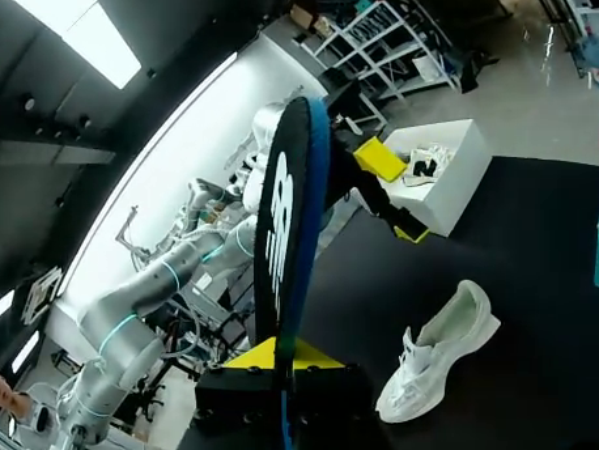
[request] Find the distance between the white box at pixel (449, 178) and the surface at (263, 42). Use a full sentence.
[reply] The estimated distance from the surface at (263, 42) to the white box at pixel (449, 178) is 5.12 m.
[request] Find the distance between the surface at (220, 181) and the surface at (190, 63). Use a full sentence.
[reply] The estimated distance from the surface at (190, 63) to the surface at (220, 181) is 2.27 m.
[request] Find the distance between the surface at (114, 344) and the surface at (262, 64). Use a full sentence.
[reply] The estimated distance from the surface at (262, 64) to the surface at (114, 344) is 5.14 m.
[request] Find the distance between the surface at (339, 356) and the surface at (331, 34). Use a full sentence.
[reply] The estimated distance from the surface at (331, 34) to the surface at (339, 356) is 4.68 m.
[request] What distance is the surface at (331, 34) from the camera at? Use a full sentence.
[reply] The depth at the surface at (331, 34) is 3.74 m.
